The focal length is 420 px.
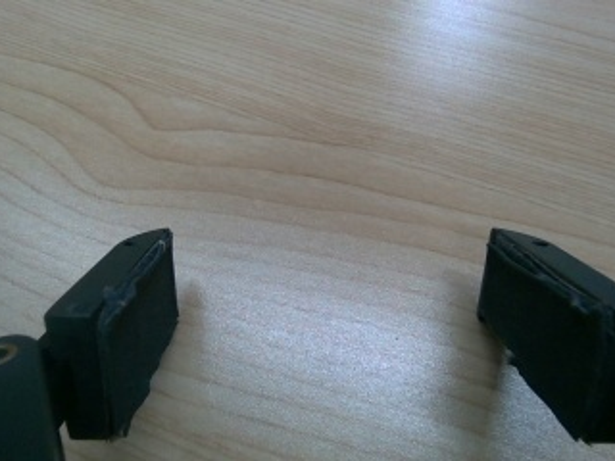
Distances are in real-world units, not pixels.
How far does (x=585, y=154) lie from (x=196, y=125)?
123mm

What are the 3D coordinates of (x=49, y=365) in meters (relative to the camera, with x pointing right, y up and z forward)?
(-0.039, -0.020, 0.061)

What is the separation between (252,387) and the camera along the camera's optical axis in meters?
0.098

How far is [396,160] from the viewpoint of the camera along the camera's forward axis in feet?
0.427

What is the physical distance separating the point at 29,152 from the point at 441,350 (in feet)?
0.442

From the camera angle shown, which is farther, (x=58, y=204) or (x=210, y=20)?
(x=210, y=20)

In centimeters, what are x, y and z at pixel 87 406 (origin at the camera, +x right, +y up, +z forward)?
(-3.4, -2.7, 6.3)

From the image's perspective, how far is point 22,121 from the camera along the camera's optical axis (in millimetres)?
134

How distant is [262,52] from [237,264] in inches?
3.30

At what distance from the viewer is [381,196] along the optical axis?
0.124 m

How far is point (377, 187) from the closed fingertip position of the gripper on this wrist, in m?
0.028

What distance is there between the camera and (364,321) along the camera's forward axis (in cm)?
10.6

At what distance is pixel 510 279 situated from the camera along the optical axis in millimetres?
80

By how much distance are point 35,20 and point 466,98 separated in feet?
0.543

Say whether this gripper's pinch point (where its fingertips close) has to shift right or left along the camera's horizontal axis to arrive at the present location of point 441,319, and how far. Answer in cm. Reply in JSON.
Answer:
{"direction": "right", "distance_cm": 2.9}

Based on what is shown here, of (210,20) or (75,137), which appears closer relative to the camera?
(75,137)

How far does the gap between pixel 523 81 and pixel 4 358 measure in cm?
16.5

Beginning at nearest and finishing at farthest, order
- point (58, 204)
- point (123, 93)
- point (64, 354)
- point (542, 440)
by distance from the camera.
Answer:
point (64, 354), point (542, 440), point (58, 204), point (123, 93)

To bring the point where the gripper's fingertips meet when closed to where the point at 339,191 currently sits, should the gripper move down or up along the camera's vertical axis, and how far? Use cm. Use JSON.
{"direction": "up", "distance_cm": 1.8}

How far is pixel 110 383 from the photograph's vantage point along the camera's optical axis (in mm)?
63

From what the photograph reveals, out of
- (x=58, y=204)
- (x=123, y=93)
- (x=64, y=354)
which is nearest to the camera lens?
(x=64, y=354)

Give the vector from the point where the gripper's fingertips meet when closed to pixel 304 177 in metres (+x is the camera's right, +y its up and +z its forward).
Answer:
(-0.005, 0.022, 0.014)

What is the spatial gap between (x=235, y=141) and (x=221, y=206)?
0.95 inches

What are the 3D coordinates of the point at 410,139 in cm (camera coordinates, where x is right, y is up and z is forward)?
(3.3, 2.9, 13.4)

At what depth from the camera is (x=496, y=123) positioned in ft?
0.453

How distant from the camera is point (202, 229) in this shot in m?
0.117
